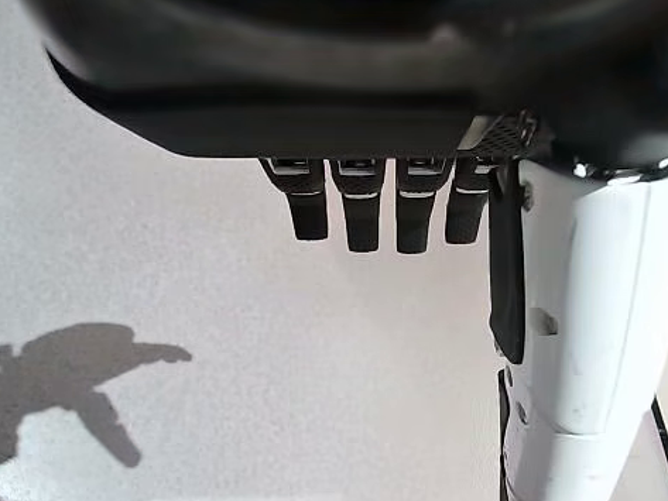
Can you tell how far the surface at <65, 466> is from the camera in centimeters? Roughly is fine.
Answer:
It's about 54 cm away.
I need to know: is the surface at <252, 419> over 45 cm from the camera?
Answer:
Yep
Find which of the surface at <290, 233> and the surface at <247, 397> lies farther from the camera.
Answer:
The surface at <290, 233> is the farther one.
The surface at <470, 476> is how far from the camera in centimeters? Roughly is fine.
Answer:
Estimated at 86 cm.
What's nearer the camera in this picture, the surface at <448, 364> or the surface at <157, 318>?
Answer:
The surface at <157, 318>.
